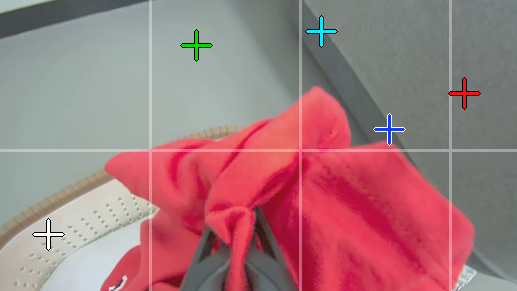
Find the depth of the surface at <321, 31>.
441 millimetres

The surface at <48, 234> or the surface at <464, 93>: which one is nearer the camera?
the surface at <48, 234>

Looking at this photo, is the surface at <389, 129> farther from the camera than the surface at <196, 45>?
no

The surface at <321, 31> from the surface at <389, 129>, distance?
160 millimetres

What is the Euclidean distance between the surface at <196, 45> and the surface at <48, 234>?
387 millimetres

